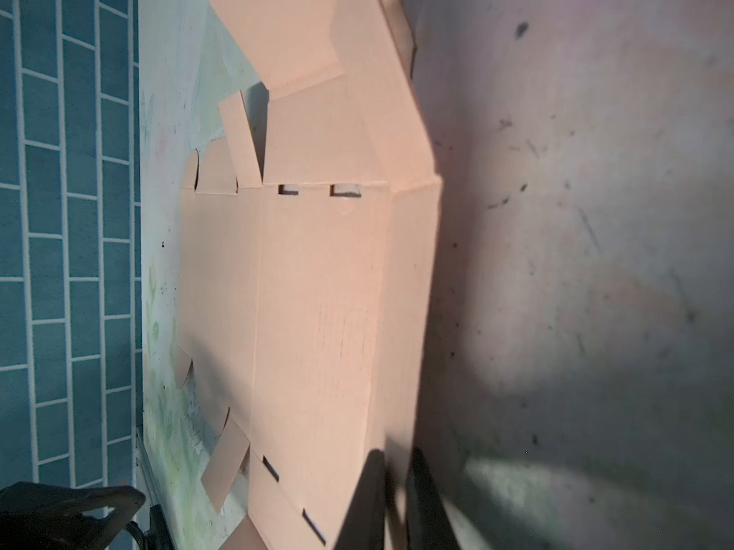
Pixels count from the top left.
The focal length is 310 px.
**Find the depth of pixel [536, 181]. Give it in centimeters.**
7.3 centimeters.

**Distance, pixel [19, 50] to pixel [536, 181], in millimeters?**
733 millimeters.

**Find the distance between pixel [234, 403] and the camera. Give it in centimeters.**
21.4 centimeters.

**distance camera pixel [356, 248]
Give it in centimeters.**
11.5 centimeters.

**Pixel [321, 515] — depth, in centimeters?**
13.4 centimeters.

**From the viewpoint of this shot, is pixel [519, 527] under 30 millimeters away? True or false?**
False.

